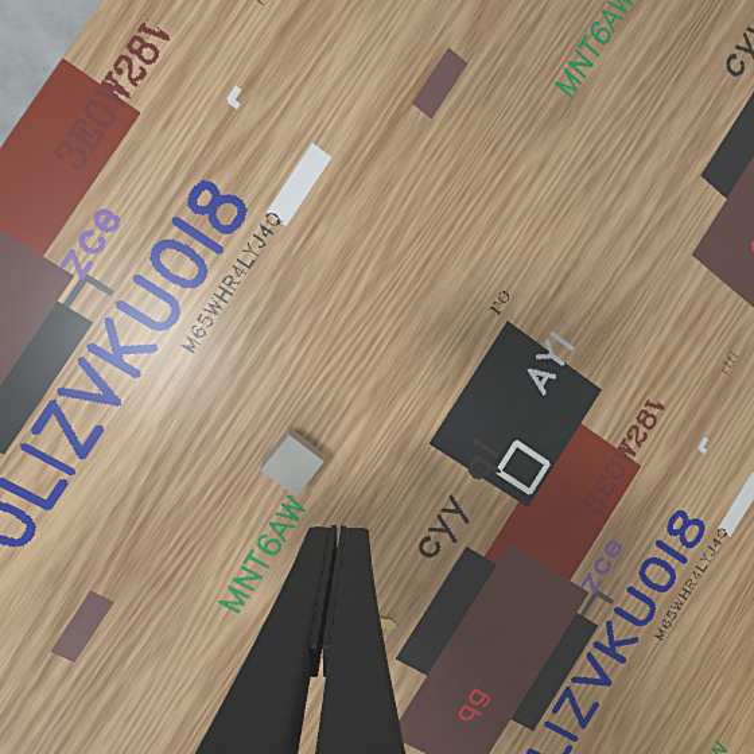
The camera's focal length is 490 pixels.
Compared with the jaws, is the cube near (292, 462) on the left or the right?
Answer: left
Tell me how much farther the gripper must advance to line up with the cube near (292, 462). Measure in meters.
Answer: 0.099 m
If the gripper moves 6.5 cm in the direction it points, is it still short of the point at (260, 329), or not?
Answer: yes
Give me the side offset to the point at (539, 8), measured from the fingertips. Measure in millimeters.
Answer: 86 mm to the right
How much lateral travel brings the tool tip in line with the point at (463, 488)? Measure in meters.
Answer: 0.052 m to the right
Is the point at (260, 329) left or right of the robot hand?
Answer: left
